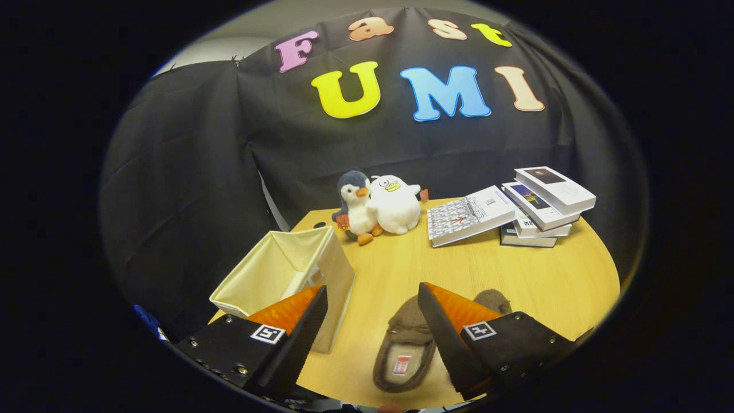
Would a camera move just long enough to touch the brown slipper be too short to touch the penguin?
yes
With one ping from a sonar on the camera, would it pick up the echo off the brown slipper after the one off the white duck?
no
